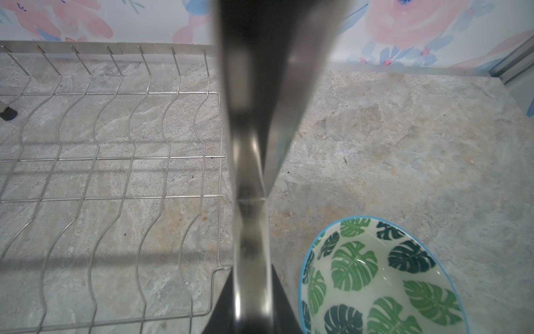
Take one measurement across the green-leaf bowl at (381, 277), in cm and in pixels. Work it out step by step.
Physical size ≈ 11.6 cm
Opposite edges: (300, 275), (447, 275)
Size in the image = 447 - 300 = 147 px
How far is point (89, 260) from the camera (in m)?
0.185
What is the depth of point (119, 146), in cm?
23.9
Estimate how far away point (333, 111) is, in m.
0.278
